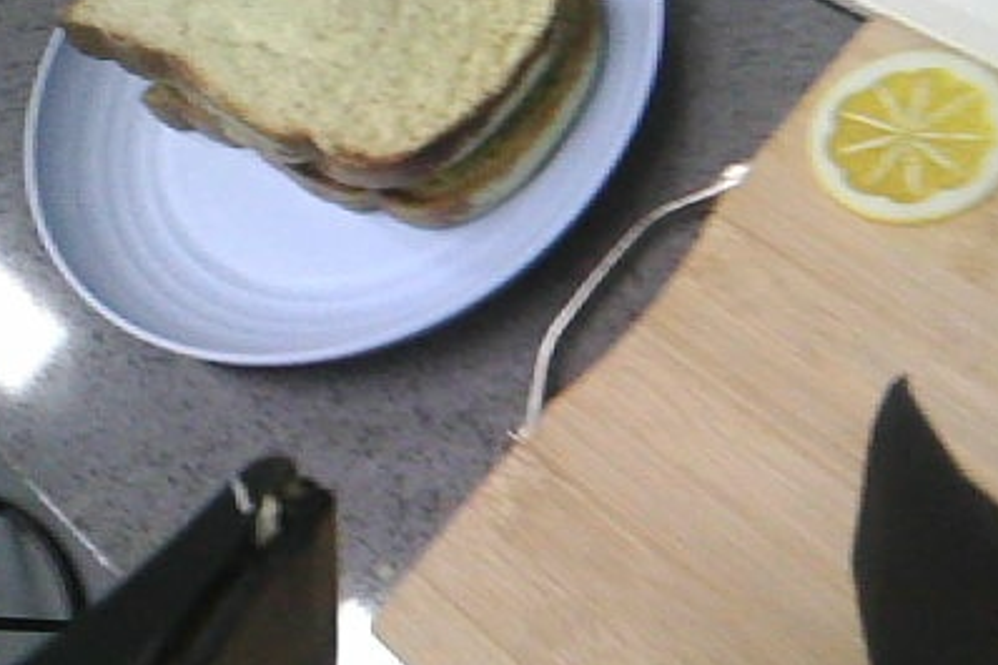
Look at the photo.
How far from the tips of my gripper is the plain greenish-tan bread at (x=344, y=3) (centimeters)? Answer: Approx. 29.3 cm.
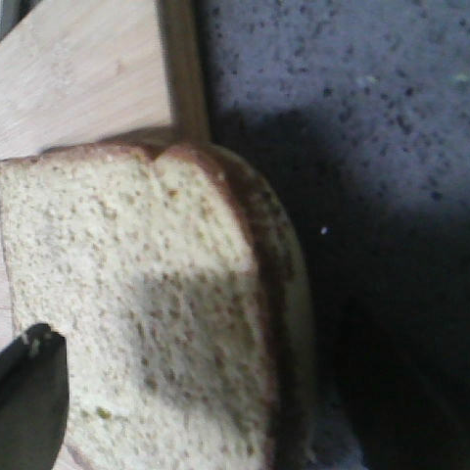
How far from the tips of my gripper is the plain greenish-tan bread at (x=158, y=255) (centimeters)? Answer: Approx. 2.9 cm.
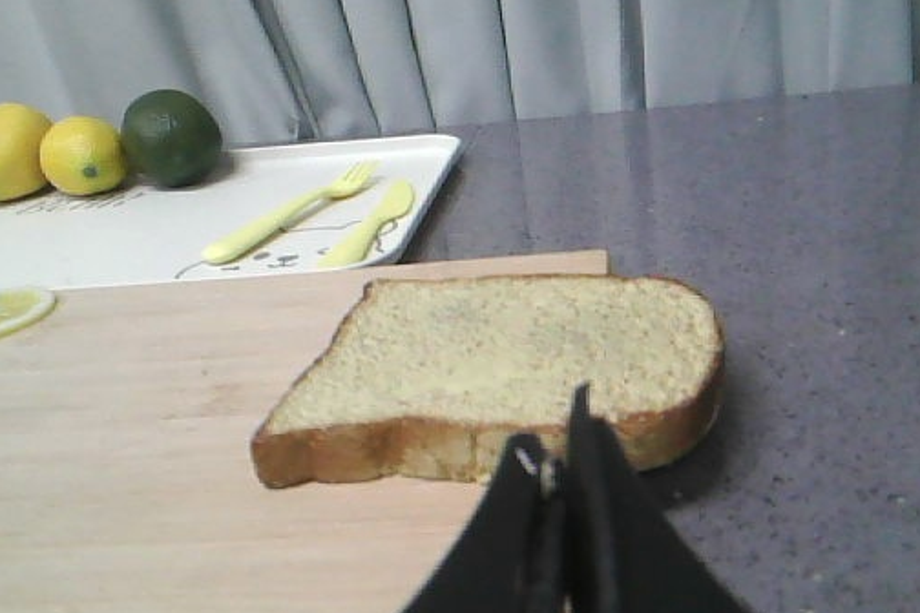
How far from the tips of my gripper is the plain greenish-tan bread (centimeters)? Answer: Approx. 18.8 cm.
